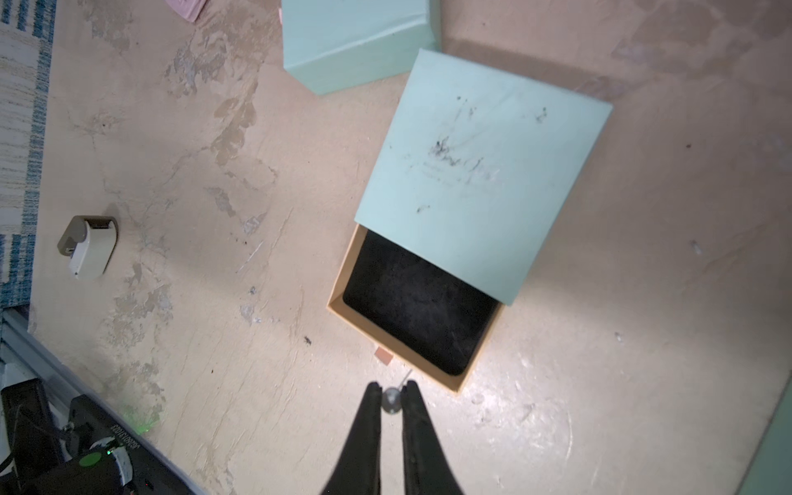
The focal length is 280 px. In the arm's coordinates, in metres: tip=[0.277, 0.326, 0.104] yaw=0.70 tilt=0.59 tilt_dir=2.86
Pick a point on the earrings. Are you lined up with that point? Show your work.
Earrings: pixel (392, 401)
Where the gripper would land: (435, 342)
Offset right in the picture ≈ 0.002 m
Offset up in the picture ≈ 0.004 m
Picture right, in the arm's axes = (cos(yaw), sin(yaw)) = (cos(0.70), sin(0.70)) = (0.765, 0.644)
Picture up, in the arm's axes = (-sin(yaw), cos(yaw)) = (-0.644, 0.765)
Move = offset right × picture right + offset up × picture up = 0.002 × (0.765, 0.644) + 0.004 × (-0.644, 0.765) = (-0.001, 0.004) m
New position = tip + move = (0.277, 0.326) + (-0.001, 0.004) = (0.276, 0.330) m
Distance to move = √((-0.001)² + 0.004²) = 0.004 m
Lined up (within 0.02 m)? 0.004 < 0.02, so yes
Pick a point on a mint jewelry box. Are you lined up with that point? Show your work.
Mint jewelry box: pixel (479, 170)
Where the gripper would land: (435, 342)
Offset right in the picture ≈ 0.026 m
Offset up in the picture ≈ 0.085 m
Picture right, in the arm's axes = (cos(yaw), sin(yaw)) = (cos(0.70), sin(0.70)) = (0.765, 0.644)
Picture up, in the arm's axes = (-sin(yaw), cos(yaw)) = (-0.644, 0.765)
Move = offset right × picture right + offset up × picture up = 0.026 × (0.765, 0.644) + 0.085 × (-0.644, 0.765) = (-0.035, 0.082) m
New position = tip + move = (0.277, 0.326) + (-0.035, 0.082) = (0.242, 0.408) m
Distance to move = √((-0.035)² + 0.082²) = 0.089 m
Lined up (within 0.02 m)? 0.089 ≥ 0.02, so no
